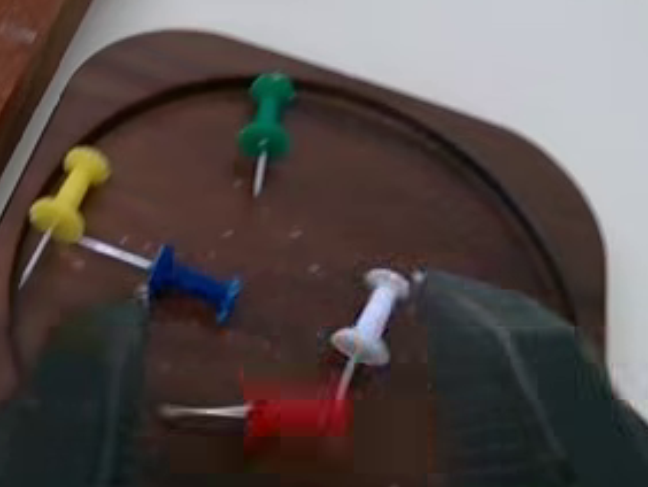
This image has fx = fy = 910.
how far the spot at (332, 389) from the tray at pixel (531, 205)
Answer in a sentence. Going straight from the spot at (332, 389) to the tray at pixel (531, 205) covers 5.1 cm.
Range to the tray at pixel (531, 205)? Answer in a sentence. From the look of it, the tray at pixel (531, 205) is 15.6 cm from the camera.
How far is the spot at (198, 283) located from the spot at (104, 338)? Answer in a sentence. From the spot at (198, 283) to the spot at (104, 338) it is 4.8 cm.
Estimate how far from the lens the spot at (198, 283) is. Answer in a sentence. The spot at (198, 283) has a depth from the camera of 12.8 cm.
